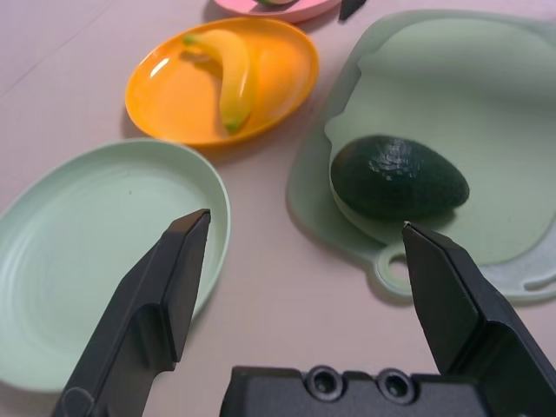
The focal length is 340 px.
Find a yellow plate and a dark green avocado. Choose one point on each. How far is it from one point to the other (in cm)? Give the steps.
Yellow plate: at (172, 93), depth ≈ 37.4 cm
Dark green avocado: at (391, 178), depth ≈ 20.8 cm
Offset across the image ≈ 21.4 cm
Depth offset = 37.4 - 20.8 = 16.6 cm
Total distance = √(offset across the image² + depth offset²) = √(21.4² + 16.6²) = 27.1 cm
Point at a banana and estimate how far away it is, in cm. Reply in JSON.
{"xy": [224, 47], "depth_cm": 37.2}
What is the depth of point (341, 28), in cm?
40.4
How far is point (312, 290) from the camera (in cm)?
23.4
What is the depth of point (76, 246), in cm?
27.6
